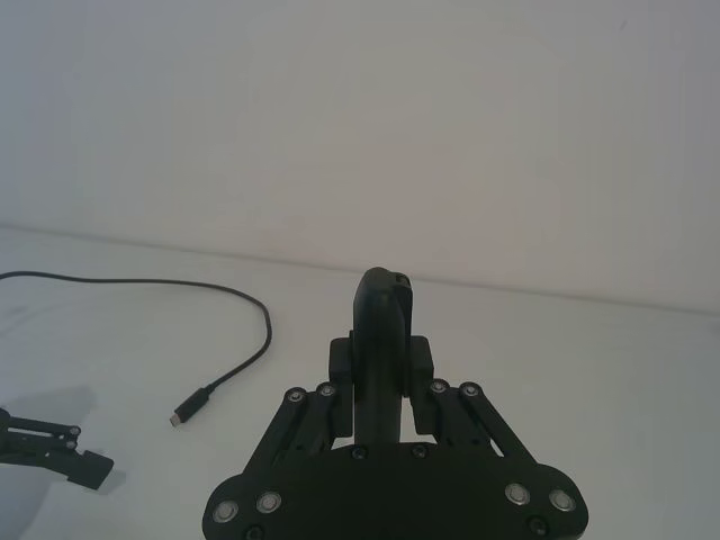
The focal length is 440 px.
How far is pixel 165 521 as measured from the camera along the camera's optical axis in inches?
9.67

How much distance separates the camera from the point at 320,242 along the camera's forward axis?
595 mm

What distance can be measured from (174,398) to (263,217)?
1.027ft

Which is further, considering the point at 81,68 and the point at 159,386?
the point at 81,68

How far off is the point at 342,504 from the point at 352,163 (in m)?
0.471

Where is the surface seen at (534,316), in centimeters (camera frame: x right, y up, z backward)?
(18.6, -5.0, -47.5)

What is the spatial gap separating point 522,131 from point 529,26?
101 millimetres

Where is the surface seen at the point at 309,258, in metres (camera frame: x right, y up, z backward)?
(-0.072, 0.016, -0.609)

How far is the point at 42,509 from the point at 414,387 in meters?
0.249

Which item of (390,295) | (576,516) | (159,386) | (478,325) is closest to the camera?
(576,516)

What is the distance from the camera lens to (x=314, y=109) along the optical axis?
0.513 metres

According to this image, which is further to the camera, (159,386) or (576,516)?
(159,386)

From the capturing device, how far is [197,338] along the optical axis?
41.2cm

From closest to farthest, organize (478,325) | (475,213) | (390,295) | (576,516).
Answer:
(576,516) < (390,295) < (478,325) < (475,213)

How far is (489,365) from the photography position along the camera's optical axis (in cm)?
39.1

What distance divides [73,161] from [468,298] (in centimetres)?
57.2

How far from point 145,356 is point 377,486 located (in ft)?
1.125

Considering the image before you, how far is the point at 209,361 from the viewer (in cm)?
37.7

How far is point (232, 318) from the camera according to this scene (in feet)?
1.466

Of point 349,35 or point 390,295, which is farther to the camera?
point 349,35

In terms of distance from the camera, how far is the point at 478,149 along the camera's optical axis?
1.624 ft

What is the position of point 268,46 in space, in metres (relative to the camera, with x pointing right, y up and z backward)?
(-0.105, 0.250, -0.491)

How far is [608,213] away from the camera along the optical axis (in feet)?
1.632
